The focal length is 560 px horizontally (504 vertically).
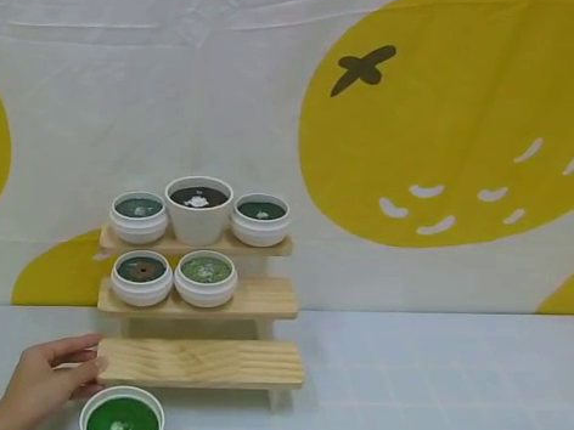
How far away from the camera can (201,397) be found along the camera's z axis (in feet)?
1.945

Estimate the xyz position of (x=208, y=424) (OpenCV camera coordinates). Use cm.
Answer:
(-7.8, 23.2, 57.3)

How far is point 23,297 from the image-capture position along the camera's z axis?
0.657 metres

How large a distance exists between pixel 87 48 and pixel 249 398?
0.424m

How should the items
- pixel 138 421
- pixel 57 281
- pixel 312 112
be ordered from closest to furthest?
pixel 138 421 → pixel 312 112 → pixel 57 281

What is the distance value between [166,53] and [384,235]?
1.090 feet

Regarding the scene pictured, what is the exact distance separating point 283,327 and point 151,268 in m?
0.213

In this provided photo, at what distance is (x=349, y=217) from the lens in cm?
65.6

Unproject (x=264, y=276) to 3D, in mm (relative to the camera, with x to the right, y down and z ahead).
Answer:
(-25, 73, 619)

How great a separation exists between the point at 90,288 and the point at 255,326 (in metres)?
0.202

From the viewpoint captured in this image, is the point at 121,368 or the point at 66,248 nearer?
the point at 121,368

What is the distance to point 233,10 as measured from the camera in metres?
0.488

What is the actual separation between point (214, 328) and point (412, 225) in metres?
0.256

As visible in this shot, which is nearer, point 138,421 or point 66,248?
point 138,421

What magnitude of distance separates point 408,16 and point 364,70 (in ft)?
0.198

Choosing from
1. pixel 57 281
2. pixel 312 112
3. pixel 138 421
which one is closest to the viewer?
pixel 138 421

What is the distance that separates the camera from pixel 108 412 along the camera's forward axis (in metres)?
0.514

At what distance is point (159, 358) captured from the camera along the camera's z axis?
55.6cm

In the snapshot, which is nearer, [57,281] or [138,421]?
[138,421]

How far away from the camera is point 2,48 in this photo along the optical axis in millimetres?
456

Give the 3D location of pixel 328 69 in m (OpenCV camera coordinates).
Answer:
(0.037, -0.149, 0.539)

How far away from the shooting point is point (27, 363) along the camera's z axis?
493 mm

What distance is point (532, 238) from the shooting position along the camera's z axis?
71.7cm
